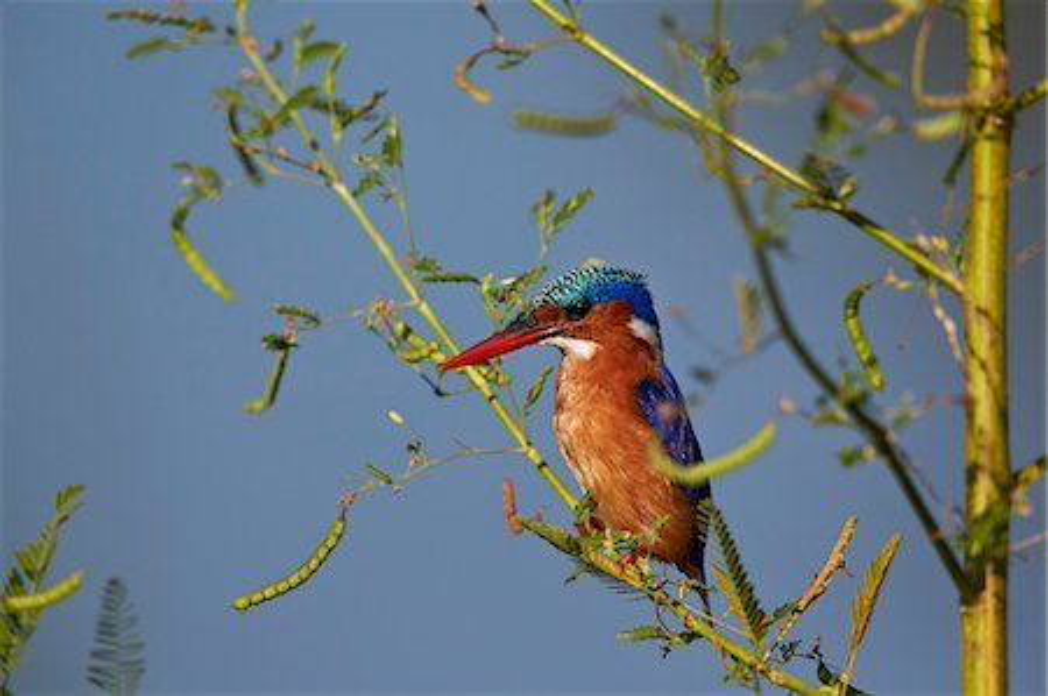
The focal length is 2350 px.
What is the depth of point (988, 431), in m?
0.560
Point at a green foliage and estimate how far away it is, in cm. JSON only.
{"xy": [737, 583], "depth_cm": 66.3}
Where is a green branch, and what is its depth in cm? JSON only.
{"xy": [830, 382], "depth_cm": 52.8}
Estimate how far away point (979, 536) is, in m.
0.551
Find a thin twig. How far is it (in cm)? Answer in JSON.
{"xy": [818, 583], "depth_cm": 65.7}
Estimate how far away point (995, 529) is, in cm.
55.2
